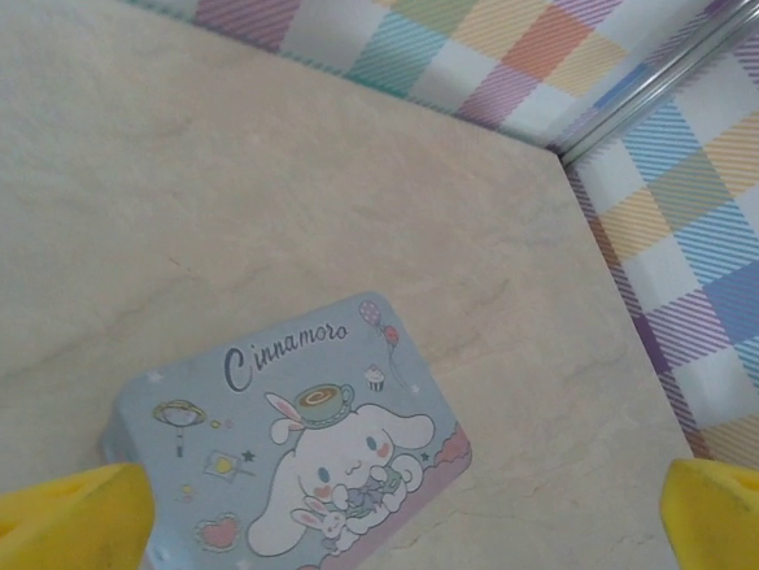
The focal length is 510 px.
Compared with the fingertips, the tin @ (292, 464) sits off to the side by 2.1 in to the left.
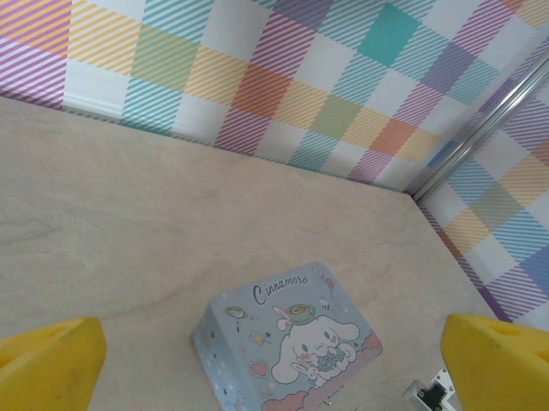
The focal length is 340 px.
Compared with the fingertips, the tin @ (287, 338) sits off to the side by 0.7 in to the right.
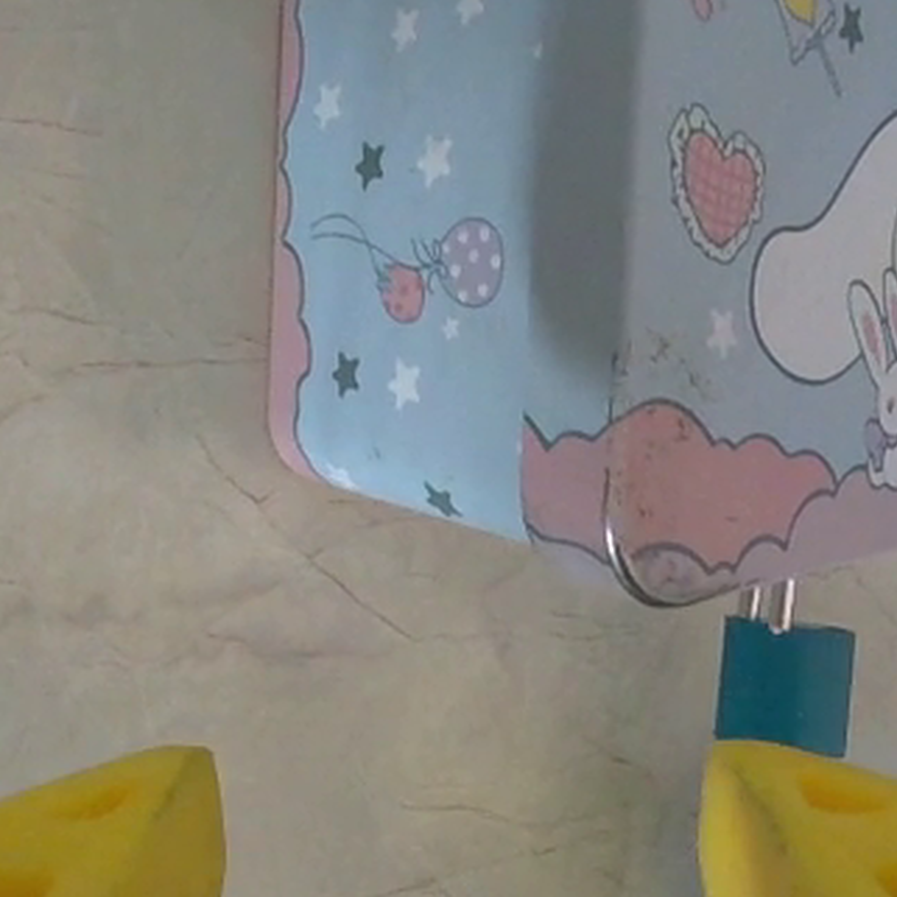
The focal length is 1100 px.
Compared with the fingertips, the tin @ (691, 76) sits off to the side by 1.0 in to the right.
